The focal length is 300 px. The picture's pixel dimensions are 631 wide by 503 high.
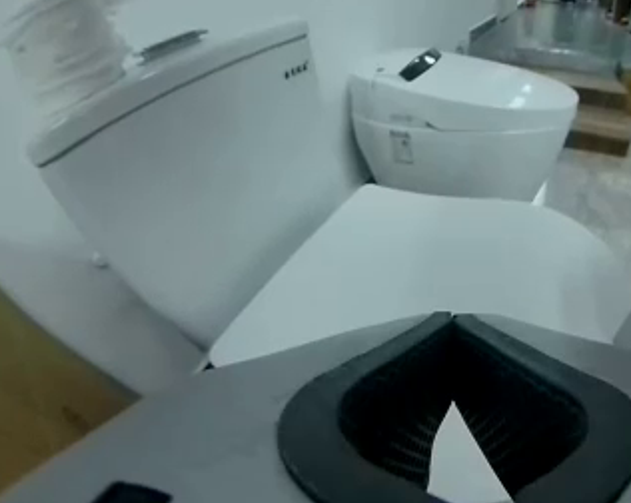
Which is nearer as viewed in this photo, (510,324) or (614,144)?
(510,324)

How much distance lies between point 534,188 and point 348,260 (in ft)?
2.165

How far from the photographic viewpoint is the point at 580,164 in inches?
35.13

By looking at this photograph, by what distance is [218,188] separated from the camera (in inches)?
14.54

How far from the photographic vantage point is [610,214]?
71.9 centimetres

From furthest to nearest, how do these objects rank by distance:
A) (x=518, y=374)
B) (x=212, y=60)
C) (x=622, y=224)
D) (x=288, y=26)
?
(x=622, y=224) → (x=288, y=26) → (x=212, y=60) → (x=518, y=374)

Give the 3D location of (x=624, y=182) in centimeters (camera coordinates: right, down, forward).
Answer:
(119.0, -20.7, 75.7)

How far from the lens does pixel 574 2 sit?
1983 mm

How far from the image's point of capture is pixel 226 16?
523 millimetres

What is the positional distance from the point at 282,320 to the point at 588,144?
4.613 feet

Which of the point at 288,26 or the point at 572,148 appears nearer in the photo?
the point at 288,26

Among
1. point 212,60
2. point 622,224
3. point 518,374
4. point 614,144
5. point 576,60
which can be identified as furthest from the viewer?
point 576,60

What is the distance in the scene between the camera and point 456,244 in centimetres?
38.9

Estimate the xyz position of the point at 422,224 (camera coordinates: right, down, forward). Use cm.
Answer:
(15.3, -3.6, 42.9)

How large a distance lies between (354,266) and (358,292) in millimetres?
41

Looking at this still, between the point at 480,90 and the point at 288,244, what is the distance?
22.82 inches

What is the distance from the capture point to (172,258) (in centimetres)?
36.2

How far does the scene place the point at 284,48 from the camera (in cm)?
34.8

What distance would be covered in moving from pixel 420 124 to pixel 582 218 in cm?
69.3

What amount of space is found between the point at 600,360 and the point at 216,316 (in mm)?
426

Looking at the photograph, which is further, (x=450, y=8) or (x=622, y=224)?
(x=450, y=8)

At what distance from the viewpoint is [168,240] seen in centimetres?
35.1

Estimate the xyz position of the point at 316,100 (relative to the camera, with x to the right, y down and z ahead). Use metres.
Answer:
(-0.010, -0.217, 0.421)
